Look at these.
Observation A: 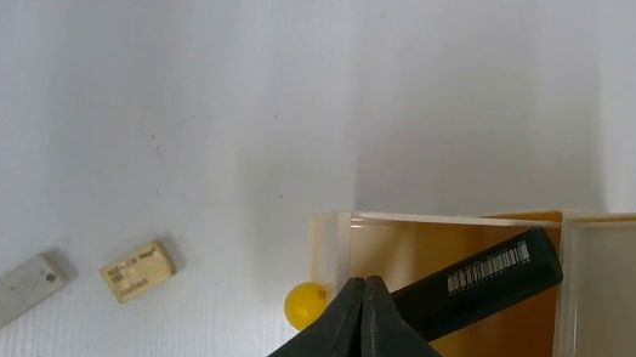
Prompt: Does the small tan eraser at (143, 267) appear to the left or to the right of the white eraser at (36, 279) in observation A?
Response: right

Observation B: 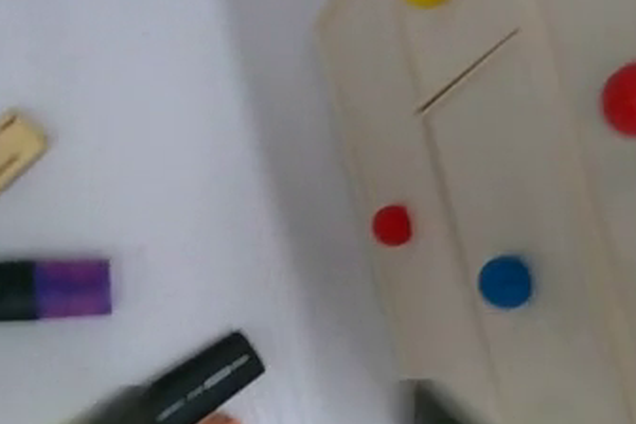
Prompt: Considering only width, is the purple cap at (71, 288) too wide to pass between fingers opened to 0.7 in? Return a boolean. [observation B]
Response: True

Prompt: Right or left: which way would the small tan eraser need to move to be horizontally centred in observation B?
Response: right

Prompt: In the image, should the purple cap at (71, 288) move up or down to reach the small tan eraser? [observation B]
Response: up

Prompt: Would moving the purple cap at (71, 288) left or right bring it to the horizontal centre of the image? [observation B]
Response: right

